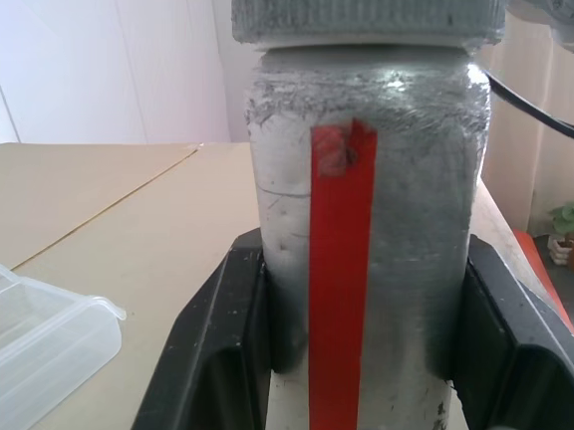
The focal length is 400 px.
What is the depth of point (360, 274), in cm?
6.3
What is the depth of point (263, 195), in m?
0.07
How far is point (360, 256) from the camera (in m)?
0.06
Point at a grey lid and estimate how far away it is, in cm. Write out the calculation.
Pixel: (279, 9)
Opposite edges: (232, 10), (504, 10)
Apparent size = 504 - 232 = 272 px
Physical size ≈ 4.3 cm
Distance = focal length × physical size / apparent size = 400 × 4.3 / 272 = 6.3 cm
